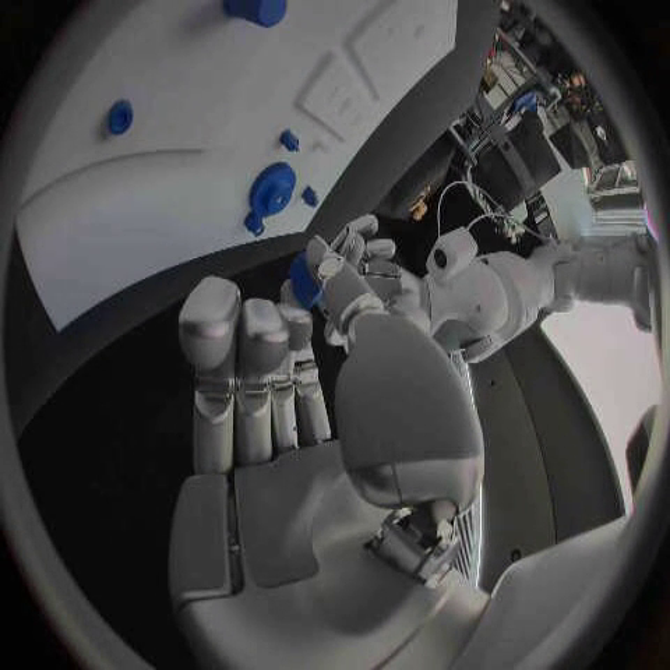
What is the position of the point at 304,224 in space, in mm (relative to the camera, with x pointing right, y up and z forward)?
(-47, 170, 335)

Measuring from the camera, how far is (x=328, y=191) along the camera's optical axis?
312 mm

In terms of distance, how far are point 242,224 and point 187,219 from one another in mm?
78

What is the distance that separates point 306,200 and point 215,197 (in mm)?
141

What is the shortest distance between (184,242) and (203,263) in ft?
0.202

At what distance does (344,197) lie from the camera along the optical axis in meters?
0.378

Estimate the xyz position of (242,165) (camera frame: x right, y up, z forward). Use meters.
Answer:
(-0.081, 0.126, 0.137)

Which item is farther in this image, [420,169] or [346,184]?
[420,169]

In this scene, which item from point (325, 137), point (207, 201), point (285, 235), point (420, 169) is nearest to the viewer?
point (207, 201)

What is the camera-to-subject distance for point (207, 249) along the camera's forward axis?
18.4 cm

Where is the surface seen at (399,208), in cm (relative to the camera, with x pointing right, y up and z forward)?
(54.1, 77.9, 127.2)

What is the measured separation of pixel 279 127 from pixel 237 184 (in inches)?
2.36

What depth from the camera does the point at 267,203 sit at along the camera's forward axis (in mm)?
185

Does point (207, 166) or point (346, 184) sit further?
point (346, 184)

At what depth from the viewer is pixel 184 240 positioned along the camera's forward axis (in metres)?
0.147

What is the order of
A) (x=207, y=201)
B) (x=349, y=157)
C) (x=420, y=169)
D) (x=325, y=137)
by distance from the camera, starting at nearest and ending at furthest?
(x=207, y=201), (x=325, y=137), (x=349, y=157), (x=420, y=169)

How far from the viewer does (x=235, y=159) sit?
0.126 m

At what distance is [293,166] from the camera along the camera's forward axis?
190mm

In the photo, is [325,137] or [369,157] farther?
[369,157]

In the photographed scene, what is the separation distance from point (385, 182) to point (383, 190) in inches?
1.93

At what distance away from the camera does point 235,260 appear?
0.863 feet

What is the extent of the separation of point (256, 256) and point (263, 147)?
0.183 metres

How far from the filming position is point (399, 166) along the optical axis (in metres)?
0.433
